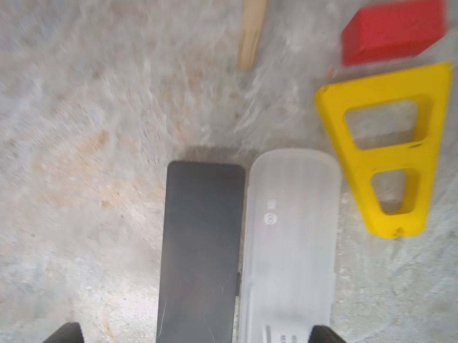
Trimming one side off the image so that the yellow block at 387,150 is cut out, which side goes, the right or left?
(a) left
(b) right
Answer:
b
Does a leftward nudge carry the red block at 392,27 away from the centre or toward the centre of the image?
(a) toward the centre
(b) away from the centre
Answer:
a
